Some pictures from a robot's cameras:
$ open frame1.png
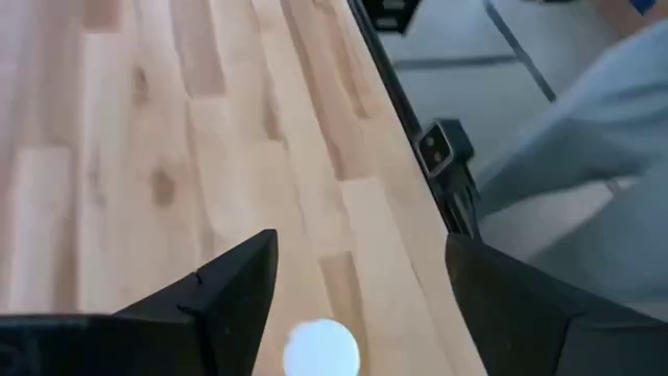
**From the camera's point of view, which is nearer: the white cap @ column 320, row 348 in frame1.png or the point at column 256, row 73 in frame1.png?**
It looks like the white cap @ column 320, row 348 in frame1.png is nearer.

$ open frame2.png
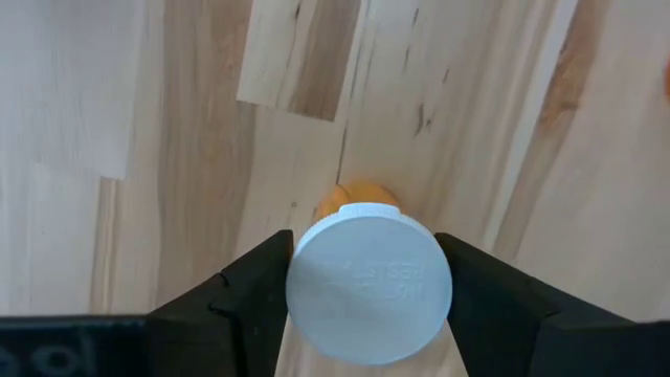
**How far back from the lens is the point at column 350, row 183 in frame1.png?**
13.3 inches or so.

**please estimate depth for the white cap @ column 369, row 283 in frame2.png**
Maybe 3.5 inches.

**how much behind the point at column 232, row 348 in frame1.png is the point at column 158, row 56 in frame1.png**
Just about 11.4 inches.

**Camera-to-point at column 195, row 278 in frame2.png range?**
Depth: 6.4 inches.

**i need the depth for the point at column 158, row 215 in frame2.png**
Looks like 6.2 inches.

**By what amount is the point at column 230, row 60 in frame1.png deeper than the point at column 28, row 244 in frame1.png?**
About 4.8 inches.

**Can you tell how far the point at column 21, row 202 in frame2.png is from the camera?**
I'd say 6.1 inches.

